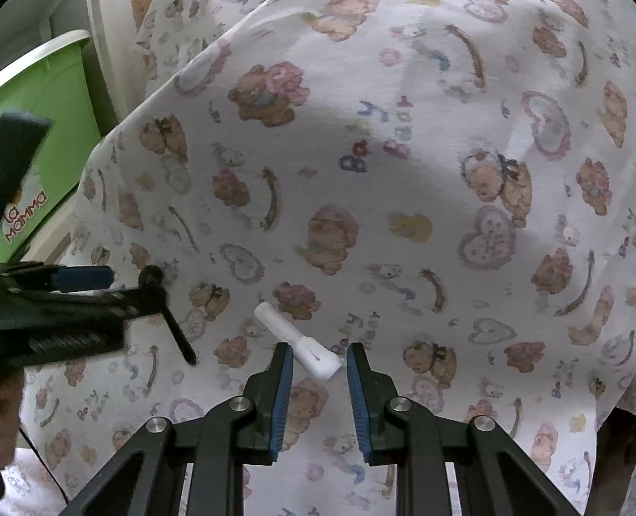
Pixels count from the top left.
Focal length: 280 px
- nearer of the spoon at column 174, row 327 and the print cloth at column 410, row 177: The print cloth
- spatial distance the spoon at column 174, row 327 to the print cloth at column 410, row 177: 18 cm
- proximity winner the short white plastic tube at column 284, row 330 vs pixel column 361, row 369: Pixel column 361, row 369
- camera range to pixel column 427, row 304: 14 cm
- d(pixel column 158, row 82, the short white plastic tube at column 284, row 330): 37 cm
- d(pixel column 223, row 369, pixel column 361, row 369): 11 cm
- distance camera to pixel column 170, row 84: 10 cm
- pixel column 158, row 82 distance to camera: 28 cm
